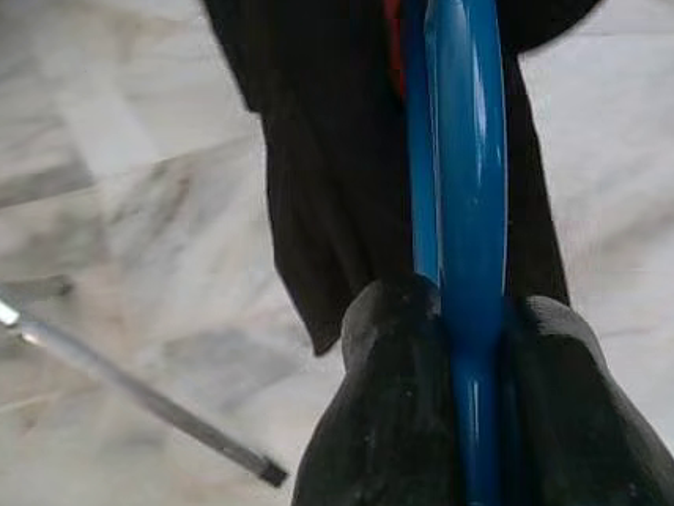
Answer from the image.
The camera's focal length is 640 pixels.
1. Tell me how far into the scene pixel 66,208 sits, measured from the camera.
1069 millimetres
2. How far from the camera would you say pixel 514,468 is?
65 millimetres
3. Is distance camera to pixel 421,429 smaller than 100 millimetres?
Yes
